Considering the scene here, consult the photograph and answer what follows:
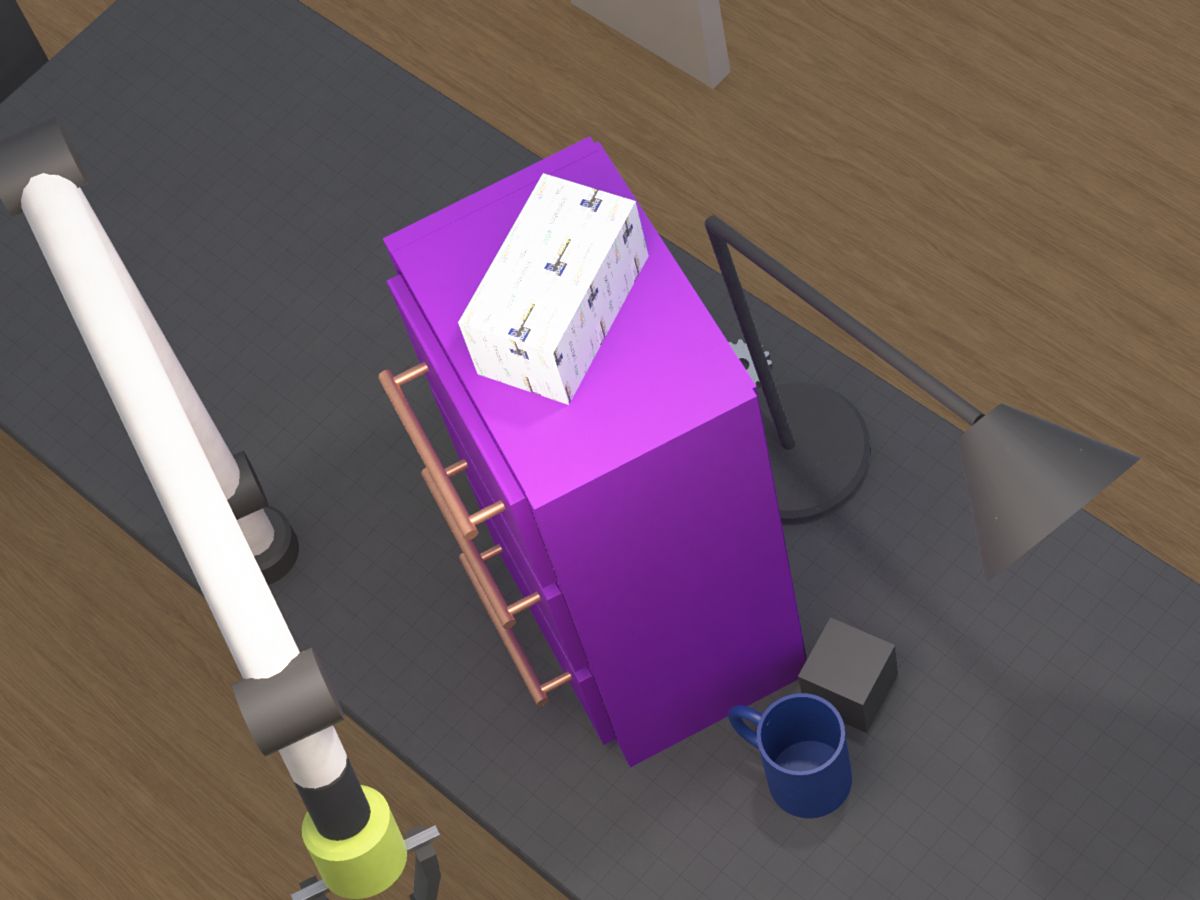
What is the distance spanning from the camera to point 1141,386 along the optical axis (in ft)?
10.150

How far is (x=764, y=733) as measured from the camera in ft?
6.221

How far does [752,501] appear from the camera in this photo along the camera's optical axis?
1.721 metres

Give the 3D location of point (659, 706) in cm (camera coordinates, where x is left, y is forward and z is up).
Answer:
(-4.8, 191.5, -20.6)

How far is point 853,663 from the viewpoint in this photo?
1933mm

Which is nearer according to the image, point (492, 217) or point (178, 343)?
point (492, 217)

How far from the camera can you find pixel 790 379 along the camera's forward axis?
2.144 m

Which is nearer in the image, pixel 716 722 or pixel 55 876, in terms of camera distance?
pixel 716 722

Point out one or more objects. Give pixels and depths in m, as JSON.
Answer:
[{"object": "box", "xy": [555, 288], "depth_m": 1.596}, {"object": "mug", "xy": [800, 747], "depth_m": 1.962}]

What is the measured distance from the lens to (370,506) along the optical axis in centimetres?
214.5

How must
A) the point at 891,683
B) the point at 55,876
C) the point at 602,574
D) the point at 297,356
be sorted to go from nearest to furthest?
the point at 602,574 → the point at 891,683 → the point at 297,356 → the point at 55,876

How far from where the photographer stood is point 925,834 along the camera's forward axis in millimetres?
1913

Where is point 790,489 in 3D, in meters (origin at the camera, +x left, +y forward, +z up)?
(-0.166, 2.068, -0.034)

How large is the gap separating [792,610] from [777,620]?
1.4 cm

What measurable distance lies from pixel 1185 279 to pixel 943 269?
320mm

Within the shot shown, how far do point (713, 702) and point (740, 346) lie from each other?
0.365 m

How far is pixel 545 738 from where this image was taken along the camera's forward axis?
2.006 metres

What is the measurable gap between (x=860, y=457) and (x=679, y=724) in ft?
0.969
